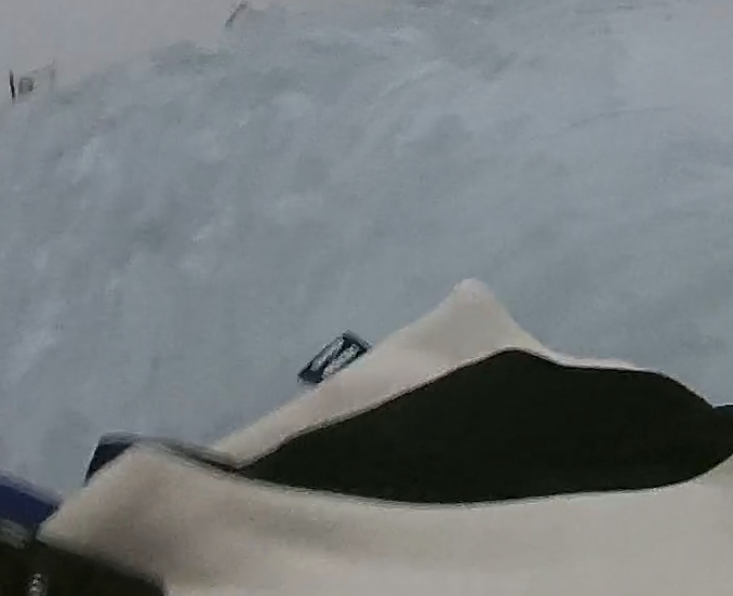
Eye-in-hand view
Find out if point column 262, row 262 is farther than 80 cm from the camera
No.

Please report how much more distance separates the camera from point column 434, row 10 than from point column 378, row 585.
69.8 cm.

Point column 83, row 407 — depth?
30.7 cm.

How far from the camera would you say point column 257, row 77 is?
64.5 cm.

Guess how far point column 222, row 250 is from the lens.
41.2 cm.

